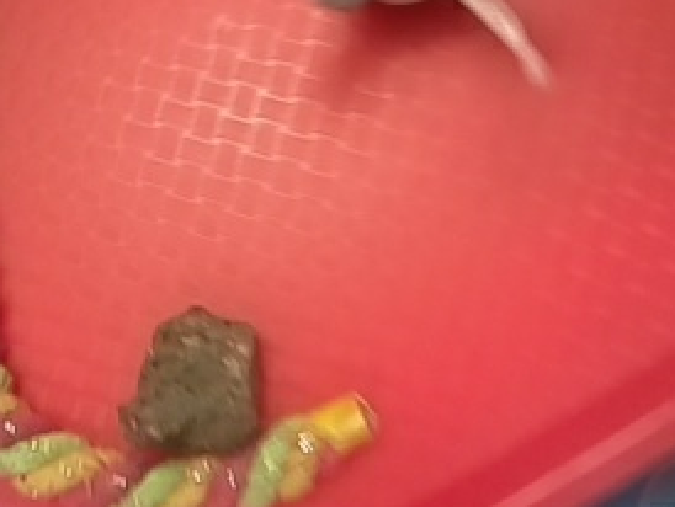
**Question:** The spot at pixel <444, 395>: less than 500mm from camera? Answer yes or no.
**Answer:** Yes.

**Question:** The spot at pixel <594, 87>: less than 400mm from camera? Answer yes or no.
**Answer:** Yes.

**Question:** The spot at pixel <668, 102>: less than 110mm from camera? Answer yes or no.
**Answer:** No.

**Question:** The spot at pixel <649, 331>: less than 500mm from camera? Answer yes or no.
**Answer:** Yes.

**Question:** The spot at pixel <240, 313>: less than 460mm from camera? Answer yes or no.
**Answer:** Yes.

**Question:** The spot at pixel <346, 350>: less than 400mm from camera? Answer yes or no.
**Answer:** Yes.

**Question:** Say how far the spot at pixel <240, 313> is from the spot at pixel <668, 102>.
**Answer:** Approximately 134mm.

